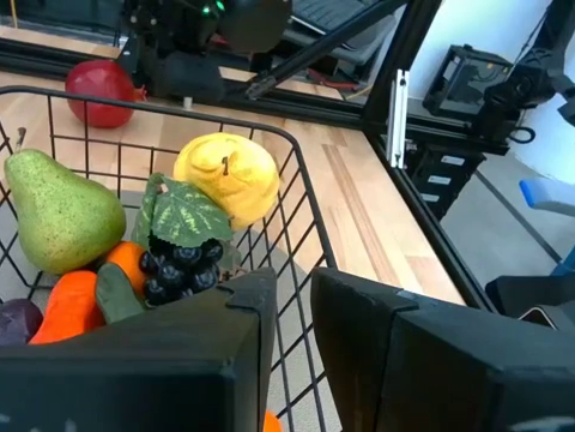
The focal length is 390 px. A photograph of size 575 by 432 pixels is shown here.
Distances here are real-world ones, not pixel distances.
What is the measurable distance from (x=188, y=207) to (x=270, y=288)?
0.164 m

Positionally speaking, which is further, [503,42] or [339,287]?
[503,42]

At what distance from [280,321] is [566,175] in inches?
130.21

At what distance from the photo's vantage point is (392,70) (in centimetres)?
62.3

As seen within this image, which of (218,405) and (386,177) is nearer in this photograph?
(218,405)

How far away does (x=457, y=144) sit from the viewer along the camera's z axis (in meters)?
0.726

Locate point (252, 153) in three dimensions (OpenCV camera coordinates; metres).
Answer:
(-0.025, -0.044, 0.272)

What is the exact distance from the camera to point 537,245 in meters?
2.202

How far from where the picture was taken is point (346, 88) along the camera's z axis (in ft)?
2.698

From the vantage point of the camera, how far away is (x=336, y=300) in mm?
87

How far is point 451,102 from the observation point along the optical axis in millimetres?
3501

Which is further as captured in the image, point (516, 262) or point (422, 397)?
point (516, 262)

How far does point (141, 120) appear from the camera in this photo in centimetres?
52.5

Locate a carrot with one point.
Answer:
(70,305)

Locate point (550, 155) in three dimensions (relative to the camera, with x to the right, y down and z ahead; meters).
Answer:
(1.965, -0.454, 3.033)

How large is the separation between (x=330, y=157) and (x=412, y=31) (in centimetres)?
22.0

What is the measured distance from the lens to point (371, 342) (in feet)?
0.228

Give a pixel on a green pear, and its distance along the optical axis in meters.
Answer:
[59,210], 0.239 meters

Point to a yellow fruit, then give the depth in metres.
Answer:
(227,174), 0.259 metres

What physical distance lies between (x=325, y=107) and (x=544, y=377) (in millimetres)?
676
